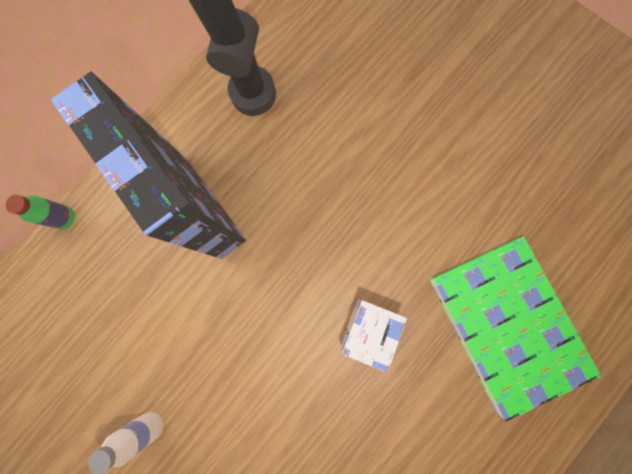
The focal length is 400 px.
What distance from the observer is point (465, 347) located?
2.154 ft

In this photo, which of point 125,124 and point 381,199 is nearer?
point 125,124

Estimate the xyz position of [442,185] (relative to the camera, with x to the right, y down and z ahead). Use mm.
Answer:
(225, -92, 704)

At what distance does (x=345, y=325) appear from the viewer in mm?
677

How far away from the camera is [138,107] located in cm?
175.3

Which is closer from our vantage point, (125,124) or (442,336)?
(125,124)

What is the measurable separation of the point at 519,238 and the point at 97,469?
0.72m

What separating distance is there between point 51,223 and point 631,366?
39.24 inches

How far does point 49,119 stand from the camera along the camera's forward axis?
1764 millimetres

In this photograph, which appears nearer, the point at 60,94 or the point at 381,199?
the point at 60,94

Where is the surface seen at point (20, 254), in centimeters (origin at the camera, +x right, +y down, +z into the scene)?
(-53.8, 3.2, 72.3)

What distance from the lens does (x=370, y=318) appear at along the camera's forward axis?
0.57m

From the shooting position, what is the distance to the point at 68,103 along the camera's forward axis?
445 millimetres

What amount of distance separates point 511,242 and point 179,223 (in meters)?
0.52

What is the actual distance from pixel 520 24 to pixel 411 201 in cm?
39.7

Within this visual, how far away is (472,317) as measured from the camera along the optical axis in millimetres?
644

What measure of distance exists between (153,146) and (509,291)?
574 millimetres

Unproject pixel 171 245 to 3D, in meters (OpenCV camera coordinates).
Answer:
(-0.260, 0.015, 0.712)

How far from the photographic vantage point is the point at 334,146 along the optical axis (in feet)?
2.38

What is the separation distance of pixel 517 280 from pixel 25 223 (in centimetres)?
189.3

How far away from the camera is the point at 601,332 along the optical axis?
657 millimetres
